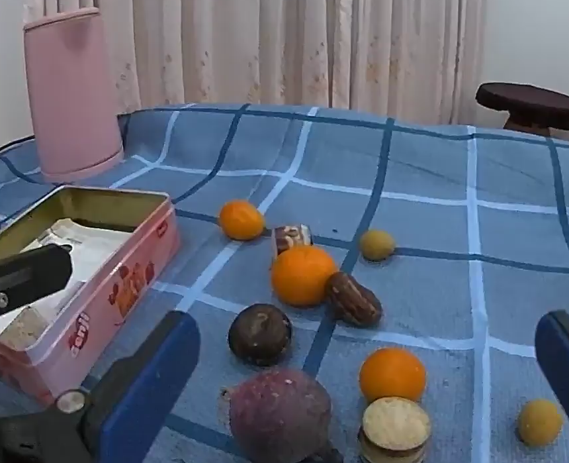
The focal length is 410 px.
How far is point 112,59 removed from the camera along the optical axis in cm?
105.8

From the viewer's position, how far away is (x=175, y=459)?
7.35 inches

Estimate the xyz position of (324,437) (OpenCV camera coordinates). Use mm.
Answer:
(15, 97, 173)

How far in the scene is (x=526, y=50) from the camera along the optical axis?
201.8 cm

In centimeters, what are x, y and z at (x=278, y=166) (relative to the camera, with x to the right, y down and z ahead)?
(-0.8, -7.8, 48.8)

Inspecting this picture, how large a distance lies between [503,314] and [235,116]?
43.2 centimetres

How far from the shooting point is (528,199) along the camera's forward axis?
0.384 meters

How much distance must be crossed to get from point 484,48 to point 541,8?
0.489 meters

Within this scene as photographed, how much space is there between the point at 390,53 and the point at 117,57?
50.48 inches

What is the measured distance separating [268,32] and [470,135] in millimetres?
1133

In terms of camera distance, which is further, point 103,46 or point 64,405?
point 103,46

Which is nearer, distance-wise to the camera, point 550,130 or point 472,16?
point 550,130

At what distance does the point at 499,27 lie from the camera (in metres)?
2.090

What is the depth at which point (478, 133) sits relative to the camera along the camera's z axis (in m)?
0.447

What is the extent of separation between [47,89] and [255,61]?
101.5cm

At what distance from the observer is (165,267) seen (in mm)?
339

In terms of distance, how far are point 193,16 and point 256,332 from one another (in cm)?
122.7

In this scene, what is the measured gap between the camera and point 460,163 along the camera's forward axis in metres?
0.432

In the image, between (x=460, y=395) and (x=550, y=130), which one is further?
(x=550, y=130)

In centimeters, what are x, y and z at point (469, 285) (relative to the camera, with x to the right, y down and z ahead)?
(14.0, 4.4, 28.7)

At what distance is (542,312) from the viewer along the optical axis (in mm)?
254

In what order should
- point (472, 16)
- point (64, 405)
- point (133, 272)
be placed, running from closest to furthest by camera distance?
point (64, 405), point (133, 272), point (472, 16)

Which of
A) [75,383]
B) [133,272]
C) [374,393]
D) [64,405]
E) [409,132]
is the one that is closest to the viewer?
[64,405]
